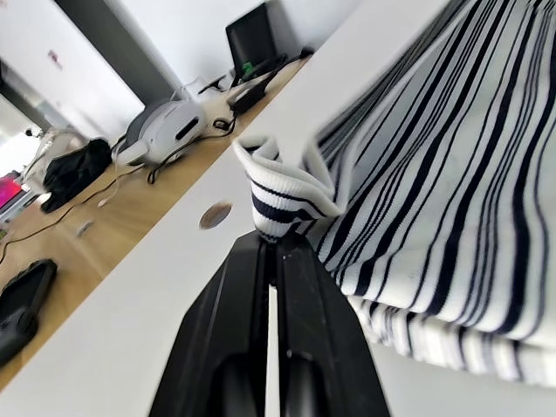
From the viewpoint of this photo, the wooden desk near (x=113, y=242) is 0.44 m away.
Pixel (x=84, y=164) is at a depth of 1.03 m.
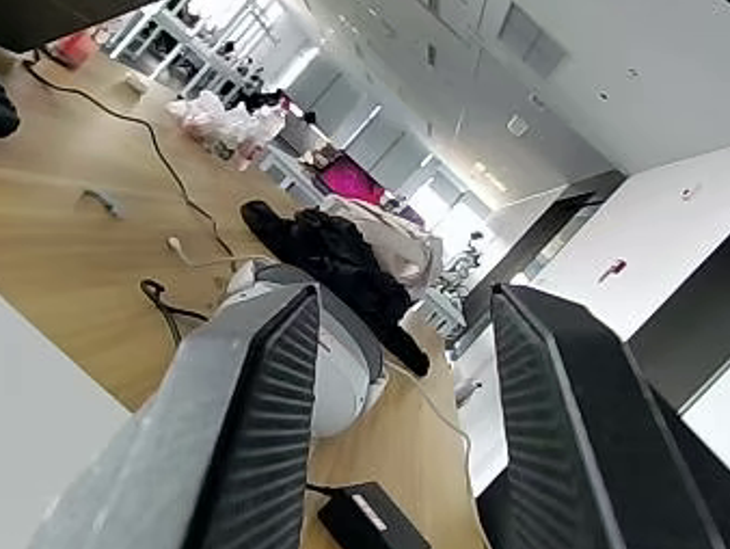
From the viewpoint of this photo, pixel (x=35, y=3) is 0.86 m away.
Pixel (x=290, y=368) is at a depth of 0.08 m.
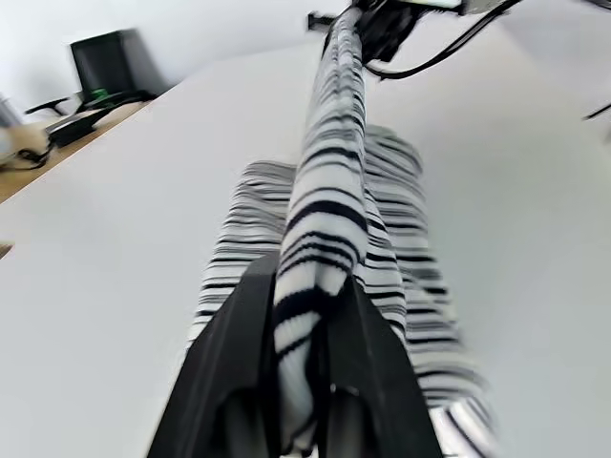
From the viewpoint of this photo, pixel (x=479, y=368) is 0.14 m away.
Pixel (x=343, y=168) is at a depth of 0.07 m.
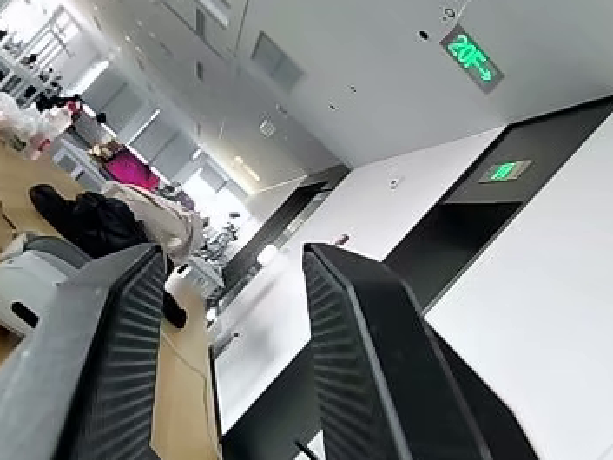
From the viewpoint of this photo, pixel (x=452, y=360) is 0.07 m away.
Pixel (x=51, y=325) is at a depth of 0.07 m.
